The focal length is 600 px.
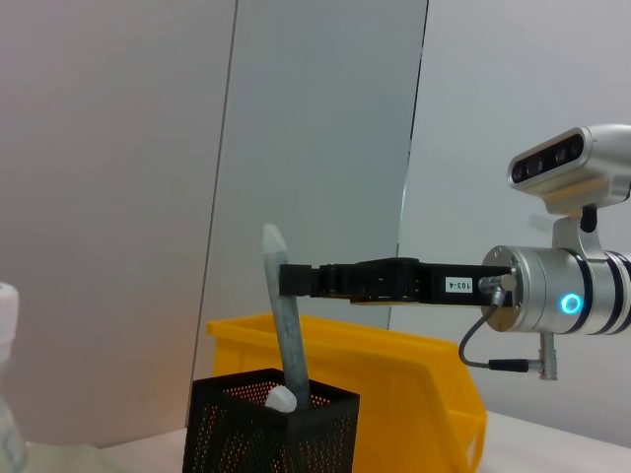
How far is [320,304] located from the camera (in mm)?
786

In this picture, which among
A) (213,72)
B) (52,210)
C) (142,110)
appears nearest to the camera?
(52,210)

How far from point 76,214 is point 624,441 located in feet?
2.444

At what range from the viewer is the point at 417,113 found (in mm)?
948

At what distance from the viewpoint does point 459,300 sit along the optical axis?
1.187 feet

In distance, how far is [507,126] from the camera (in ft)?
2.917

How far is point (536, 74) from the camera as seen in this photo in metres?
0.876

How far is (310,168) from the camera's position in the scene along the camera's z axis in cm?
73.5

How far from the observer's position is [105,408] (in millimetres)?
521

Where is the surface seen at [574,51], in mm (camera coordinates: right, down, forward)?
(374, -264, 856)

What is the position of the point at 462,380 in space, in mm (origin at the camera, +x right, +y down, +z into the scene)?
(140, 129, 549)

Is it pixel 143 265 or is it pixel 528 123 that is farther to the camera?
pixel 528 123

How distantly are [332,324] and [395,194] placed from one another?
381 mm

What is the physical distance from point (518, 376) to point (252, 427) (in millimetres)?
647

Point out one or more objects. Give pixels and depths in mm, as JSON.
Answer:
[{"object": "glue", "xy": [283, 398], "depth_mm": 310}]

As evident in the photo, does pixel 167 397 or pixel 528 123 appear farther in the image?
pixel 528 123

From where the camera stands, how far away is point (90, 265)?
49.5cm

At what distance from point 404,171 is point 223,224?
416 mm
